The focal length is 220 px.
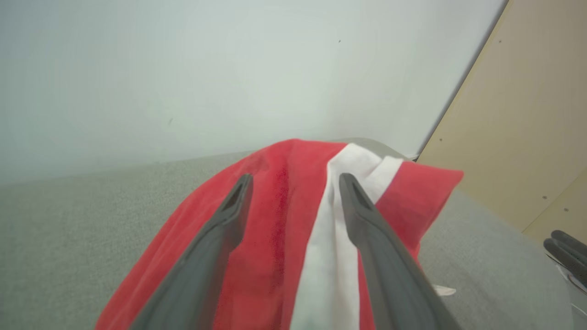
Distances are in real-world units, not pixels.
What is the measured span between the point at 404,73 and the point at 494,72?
0.411m

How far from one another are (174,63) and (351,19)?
422 millimetres

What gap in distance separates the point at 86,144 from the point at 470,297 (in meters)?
0.597

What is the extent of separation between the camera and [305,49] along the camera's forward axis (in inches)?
19.57

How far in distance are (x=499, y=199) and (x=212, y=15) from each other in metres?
1.127

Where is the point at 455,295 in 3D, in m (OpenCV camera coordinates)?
(0.184, 0.136, 0.240)

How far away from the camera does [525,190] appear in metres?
0.751

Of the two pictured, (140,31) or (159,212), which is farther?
(140,31)

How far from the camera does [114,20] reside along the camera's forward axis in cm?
29.4

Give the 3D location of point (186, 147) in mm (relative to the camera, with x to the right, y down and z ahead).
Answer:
(-226, -61, 465)

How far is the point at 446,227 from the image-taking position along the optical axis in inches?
13.28

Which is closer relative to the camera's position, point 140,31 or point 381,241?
point 381,241

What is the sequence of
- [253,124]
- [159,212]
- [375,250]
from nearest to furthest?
[375,250], [159,212], [253,124]

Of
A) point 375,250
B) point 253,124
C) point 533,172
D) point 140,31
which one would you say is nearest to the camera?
point 375,250

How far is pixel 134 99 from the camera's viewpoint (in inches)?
14.26

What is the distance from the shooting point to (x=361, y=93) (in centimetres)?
68.1

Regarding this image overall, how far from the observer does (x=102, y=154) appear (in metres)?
0.376

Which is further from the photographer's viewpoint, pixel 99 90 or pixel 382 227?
pixel 99 90

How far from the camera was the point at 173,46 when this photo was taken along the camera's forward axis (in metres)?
0.352

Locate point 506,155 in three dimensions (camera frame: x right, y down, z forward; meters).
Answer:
(0.838, -0.081, 0.828)

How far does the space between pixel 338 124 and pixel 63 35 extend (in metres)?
0.626

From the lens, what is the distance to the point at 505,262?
31.4 centimetres

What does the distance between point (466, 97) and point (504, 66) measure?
0.158m
